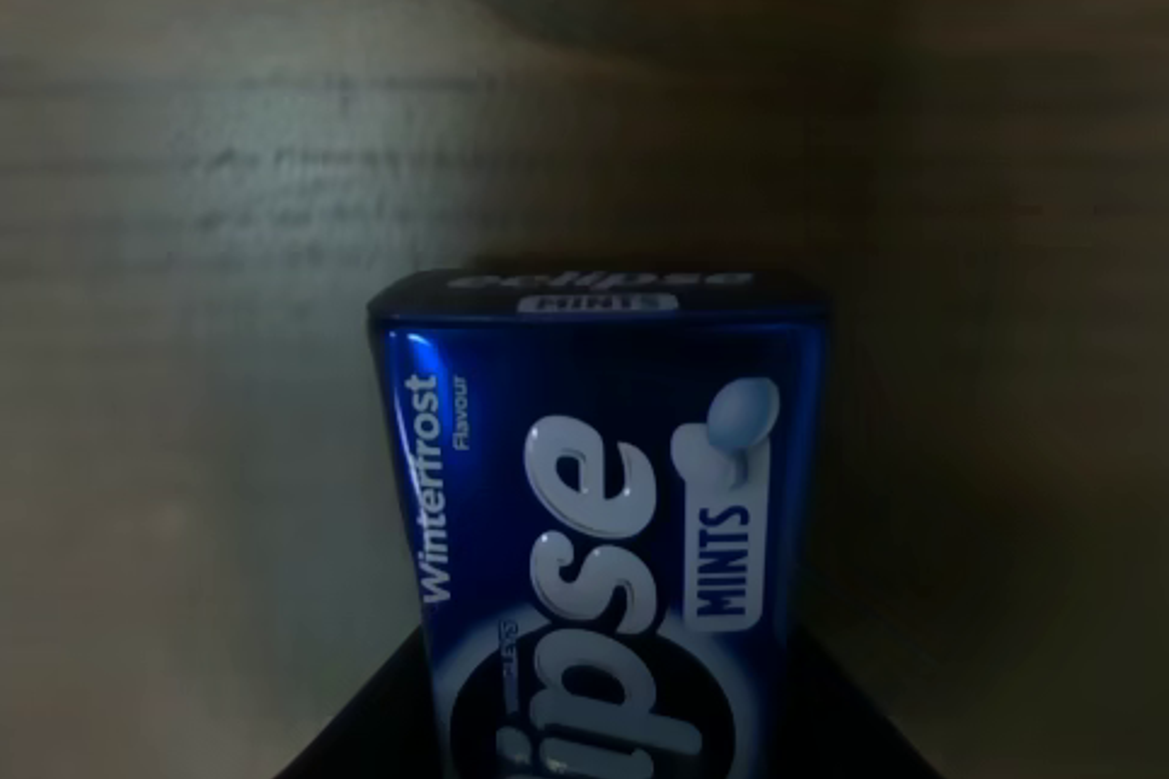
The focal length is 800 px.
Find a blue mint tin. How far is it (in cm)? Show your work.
Location: (601, 393)
Edge pixels: (410, 541), (799, 541)
Apparent size = 799 − 410 = 389 px
Actual size ≈ 3.5 cm
Distance = focal length × actual size ÷ apparent size = 800 × 3.5 ÷ 389 = 7.2 cm
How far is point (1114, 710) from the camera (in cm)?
11.5
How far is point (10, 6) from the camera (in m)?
0.084
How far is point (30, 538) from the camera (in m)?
0.102
